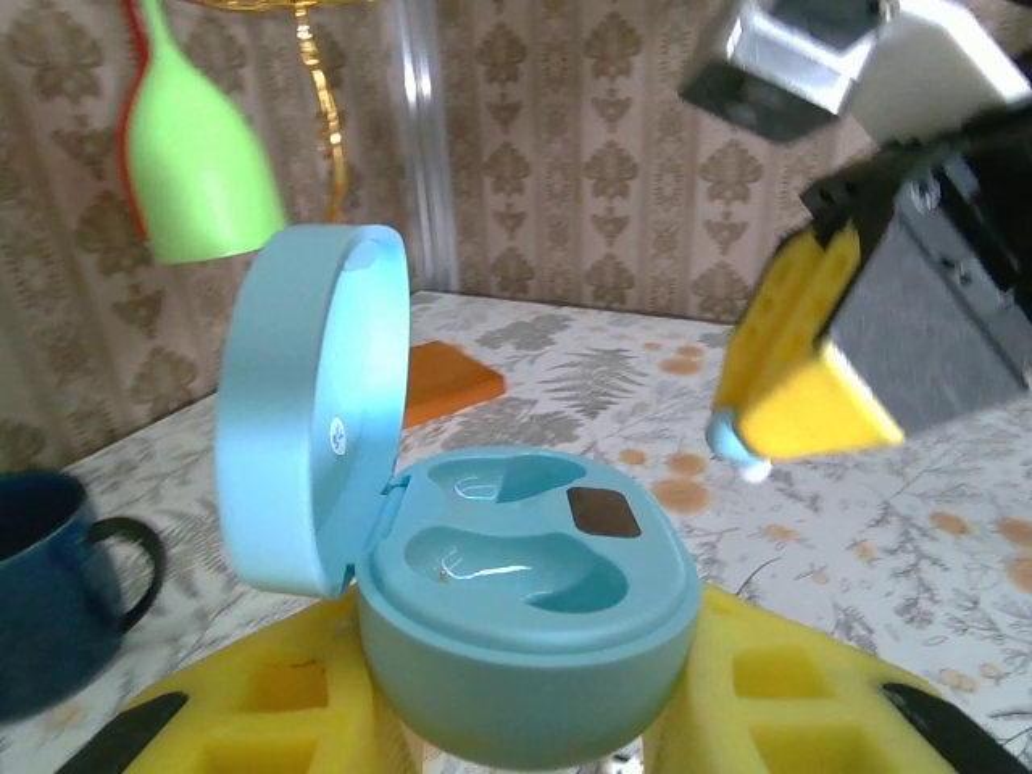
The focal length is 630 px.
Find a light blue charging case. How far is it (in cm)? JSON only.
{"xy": [528, 581], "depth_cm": 7.3}
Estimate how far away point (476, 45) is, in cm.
77.0
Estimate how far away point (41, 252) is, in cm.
47.0
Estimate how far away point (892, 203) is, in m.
0.15
